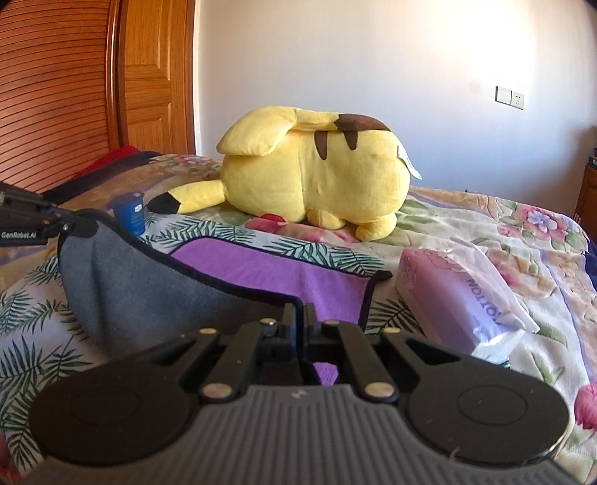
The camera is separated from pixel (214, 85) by 155.6 centimeters.
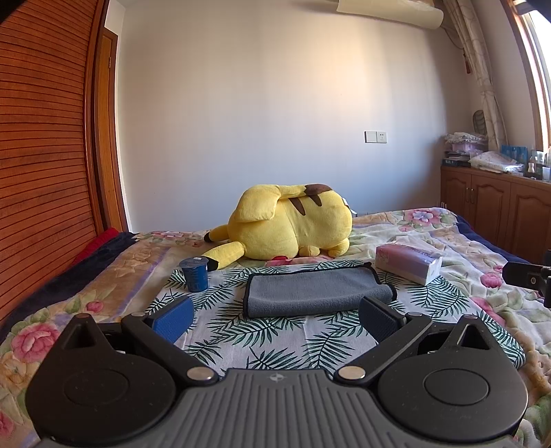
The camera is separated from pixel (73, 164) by 64.0 centimeters.
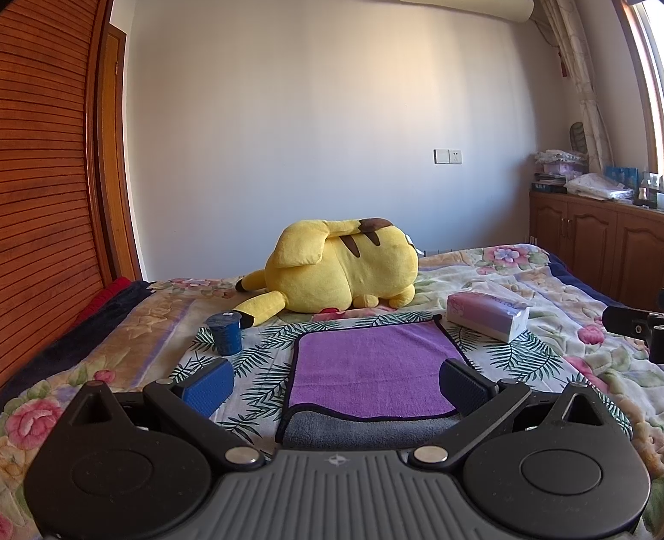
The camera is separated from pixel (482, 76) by 155.7 centimeters.
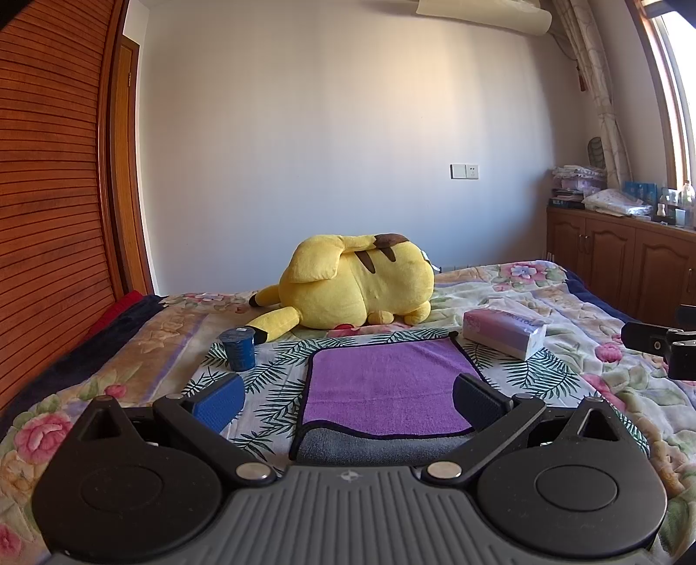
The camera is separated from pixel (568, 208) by 153.6 centimeters.
